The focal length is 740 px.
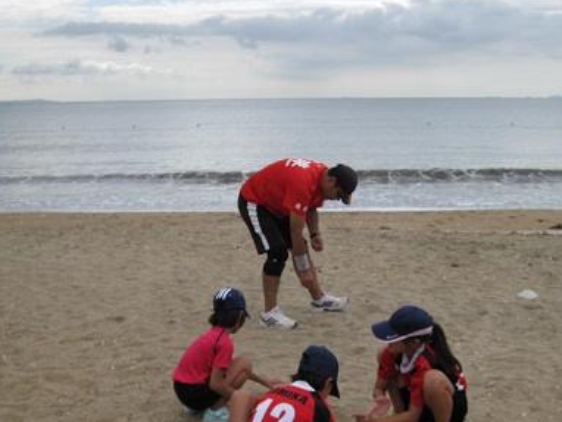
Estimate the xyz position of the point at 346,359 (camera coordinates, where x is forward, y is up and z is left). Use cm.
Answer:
(576, -117, -52)

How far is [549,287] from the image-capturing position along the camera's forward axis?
7769 mm

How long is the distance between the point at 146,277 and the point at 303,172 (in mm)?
3072

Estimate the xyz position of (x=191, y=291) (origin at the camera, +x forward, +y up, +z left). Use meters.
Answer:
(7.90, -0.86, 0.95)

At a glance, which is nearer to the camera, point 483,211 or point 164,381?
point 164,381

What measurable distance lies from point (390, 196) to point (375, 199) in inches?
32.2

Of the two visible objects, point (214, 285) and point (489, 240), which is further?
point (489, 240)

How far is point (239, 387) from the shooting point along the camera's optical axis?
4630mm

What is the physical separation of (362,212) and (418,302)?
957 cm

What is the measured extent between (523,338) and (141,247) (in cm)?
573

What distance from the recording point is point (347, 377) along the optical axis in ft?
17.7

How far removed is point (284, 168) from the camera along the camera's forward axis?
638cm

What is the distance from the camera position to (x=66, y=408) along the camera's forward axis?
4998mm

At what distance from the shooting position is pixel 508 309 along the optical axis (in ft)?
23.0

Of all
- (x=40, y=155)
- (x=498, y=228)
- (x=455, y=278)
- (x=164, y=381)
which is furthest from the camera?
(x=40, y=155)

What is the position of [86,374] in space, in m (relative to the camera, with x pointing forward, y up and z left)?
(5.60, -1.24, 1.47)

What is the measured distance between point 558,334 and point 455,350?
103 centimetres

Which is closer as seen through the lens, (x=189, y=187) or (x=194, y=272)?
(x=194, y=272)

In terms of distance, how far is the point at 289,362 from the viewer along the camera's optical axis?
5.74 metres

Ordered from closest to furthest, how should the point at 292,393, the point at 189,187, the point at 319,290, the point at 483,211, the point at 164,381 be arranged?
the point at 292,393 < the point at 164,381 < the point at 319,290 < the point at 483,211 < the point at 189,187

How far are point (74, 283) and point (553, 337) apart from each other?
16.7 feet

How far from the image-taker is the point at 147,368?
5720 mm

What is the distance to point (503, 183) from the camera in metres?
24.2
